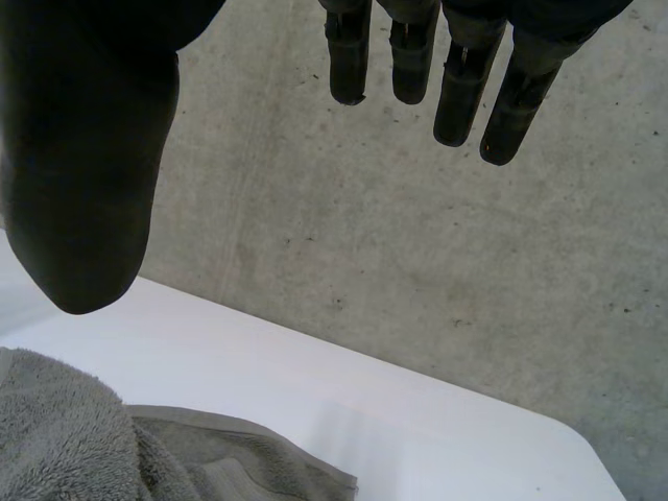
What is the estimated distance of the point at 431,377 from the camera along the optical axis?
0.709 m

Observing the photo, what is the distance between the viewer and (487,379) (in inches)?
27.30

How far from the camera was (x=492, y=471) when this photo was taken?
497mm

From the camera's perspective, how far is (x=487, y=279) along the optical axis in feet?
2.177

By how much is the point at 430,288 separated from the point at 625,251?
0.967 feet

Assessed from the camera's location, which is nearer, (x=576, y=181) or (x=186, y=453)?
(x=186, y=453)

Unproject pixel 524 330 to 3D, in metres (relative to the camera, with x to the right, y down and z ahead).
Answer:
(0.316, 0.136, 0.667)

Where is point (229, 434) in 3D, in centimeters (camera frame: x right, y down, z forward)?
(-10.3, 19.2, 41.8)

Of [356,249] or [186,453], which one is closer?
[186,453]

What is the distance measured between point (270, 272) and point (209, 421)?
335 mm

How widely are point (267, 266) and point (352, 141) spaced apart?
262 mm

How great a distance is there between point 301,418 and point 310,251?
11.33 inches

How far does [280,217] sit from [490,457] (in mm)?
474

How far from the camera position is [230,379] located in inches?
21.84

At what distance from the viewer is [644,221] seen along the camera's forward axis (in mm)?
603

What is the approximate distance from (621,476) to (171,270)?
0.859 m

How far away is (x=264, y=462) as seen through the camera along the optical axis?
0.401 m

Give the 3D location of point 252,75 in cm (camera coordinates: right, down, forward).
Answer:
(-12.9, -28.3, 67.7)

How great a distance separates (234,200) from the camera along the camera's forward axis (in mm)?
725

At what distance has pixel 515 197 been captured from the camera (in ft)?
2.074
